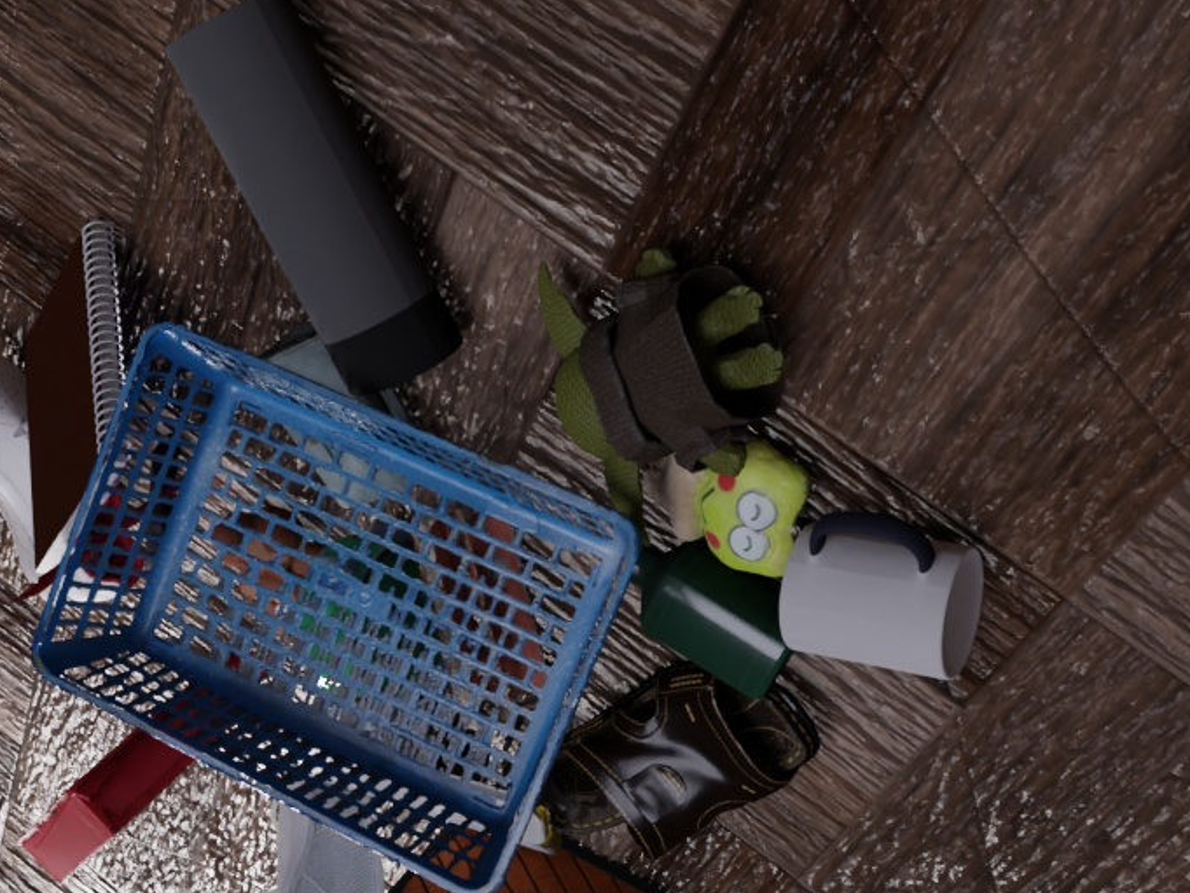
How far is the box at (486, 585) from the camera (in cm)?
113.9
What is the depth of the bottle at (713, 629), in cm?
103.0
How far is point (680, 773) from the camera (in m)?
1.090
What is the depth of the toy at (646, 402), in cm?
93.8
